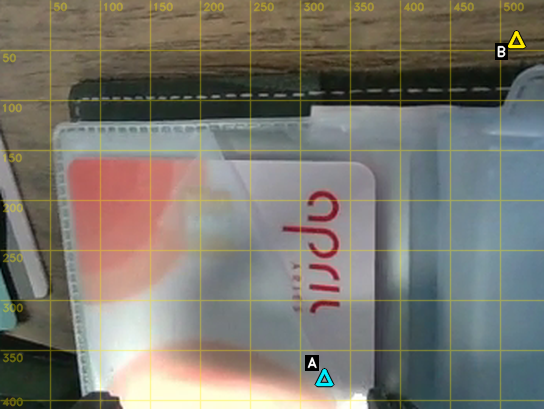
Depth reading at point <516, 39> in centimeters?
It's about 8.3 cm away.
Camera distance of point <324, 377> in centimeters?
Estimated at 9.5 cm.
